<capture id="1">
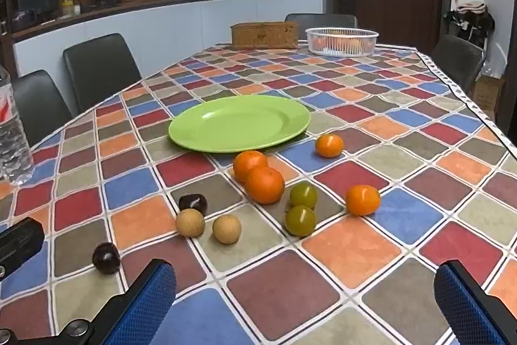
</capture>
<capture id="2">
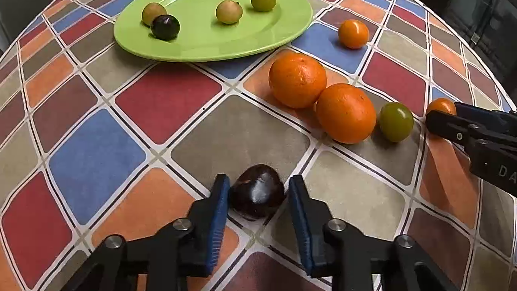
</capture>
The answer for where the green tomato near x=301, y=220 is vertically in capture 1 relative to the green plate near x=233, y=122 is down.
